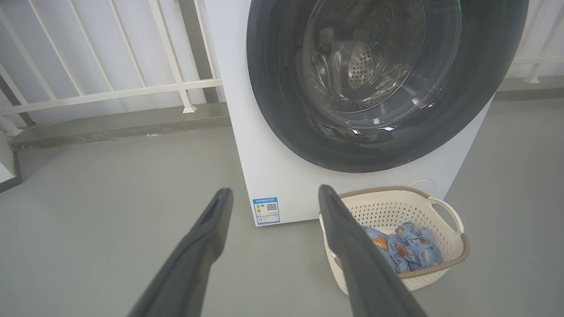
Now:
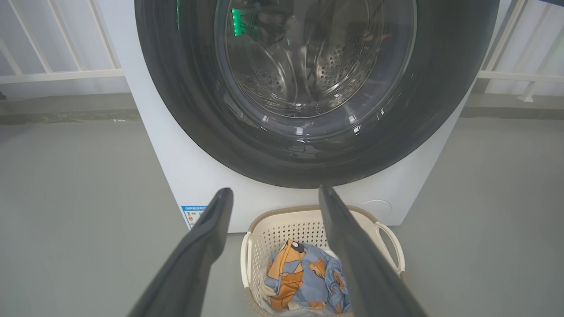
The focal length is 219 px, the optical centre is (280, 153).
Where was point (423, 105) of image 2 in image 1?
[467, 92]
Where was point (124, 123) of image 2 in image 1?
[158, 136]
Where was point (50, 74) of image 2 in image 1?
[83, 97]
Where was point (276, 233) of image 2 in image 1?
hidden
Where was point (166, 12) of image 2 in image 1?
[270, 33]
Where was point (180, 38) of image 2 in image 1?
[277, 53]
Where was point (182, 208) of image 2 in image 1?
[253, 201]
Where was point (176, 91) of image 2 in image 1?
[271, 97]
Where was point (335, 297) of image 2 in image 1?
[402, 265]
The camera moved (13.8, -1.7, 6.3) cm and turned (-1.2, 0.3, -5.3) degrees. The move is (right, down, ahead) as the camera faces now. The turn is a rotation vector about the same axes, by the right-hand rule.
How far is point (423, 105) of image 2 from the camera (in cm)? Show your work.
Same point in image 1: (467, 92)
Lens distortion: too large to triangulate
Depth by eye ≈ 33.7 cm
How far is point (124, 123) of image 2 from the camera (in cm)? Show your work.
Same point in image 1: (158, 136)
Lens distortion: small
Corrected for the turn = (158, 136) rotated by (1.2, -0.3, 5.3) degrees = (159, 120)
Parallax in x = 159 - 124 = 35 px
Pixels from centre = 159 - 280 = -121 px
Depth = (focal length * move right - pixels from centre * move ahead) / parallax = (219 * 13.8 - (-121) * 6.3) / 35 = (3022.2 - (-762.3)) / 35 = 3784.5 / 35 = 108.1 cm
